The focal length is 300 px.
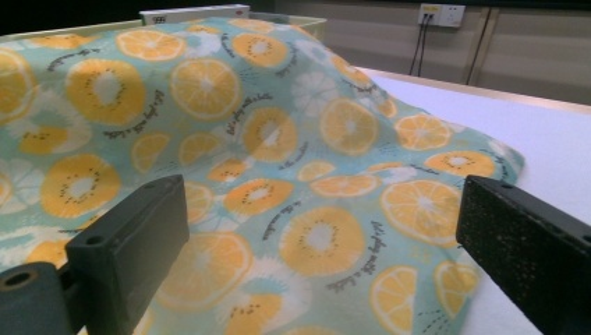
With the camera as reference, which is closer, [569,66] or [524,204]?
[524,204]

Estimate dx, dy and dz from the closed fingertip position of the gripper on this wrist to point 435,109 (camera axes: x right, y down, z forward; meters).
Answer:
(0.144, -0.069, 0.216)

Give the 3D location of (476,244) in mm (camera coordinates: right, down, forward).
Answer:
(48, 21, 80)

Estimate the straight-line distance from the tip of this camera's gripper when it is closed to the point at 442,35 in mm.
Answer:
1534

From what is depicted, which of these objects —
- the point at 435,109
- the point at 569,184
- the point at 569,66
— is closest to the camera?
the point at 569,184

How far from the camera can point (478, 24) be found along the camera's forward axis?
4.132 ft

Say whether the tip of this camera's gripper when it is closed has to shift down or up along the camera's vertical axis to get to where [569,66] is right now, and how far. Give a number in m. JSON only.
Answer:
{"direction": "up", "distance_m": 0.394}

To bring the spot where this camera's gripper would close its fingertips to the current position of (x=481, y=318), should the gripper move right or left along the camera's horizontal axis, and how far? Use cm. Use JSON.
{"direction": "right", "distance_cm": 7.8}

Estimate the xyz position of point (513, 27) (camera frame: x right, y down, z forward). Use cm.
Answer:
(87.2, -55.8, 119.9)

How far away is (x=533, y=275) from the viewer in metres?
0.063

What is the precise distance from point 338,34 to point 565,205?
1636mm

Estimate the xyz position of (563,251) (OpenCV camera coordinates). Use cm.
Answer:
(5.1, 1.6, 5.7)

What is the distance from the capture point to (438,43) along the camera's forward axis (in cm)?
139.0

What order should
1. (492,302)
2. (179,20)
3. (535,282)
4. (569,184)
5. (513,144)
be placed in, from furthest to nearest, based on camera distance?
(179,20), (513,144), (569,184), (492,302), (535,282)

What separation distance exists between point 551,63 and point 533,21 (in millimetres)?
181

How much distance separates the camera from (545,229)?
0.197ft

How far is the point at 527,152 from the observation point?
10.03 inches

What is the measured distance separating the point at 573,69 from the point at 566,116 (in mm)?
1197

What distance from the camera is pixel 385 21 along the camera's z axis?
1.484 metres

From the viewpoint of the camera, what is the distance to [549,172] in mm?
232

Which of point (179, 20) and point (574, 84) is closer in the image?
point (179, 20)

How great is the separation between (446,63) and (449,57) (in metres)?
0.027

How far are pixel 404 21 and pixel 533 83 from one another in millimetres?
608

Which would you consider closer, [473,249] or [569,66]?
[473,249]

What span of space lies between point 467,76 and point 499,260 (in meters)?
1.558

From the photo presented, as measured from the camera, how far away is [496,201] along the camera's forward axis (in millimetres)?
73

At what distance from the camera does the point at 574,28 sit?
3.603 feet
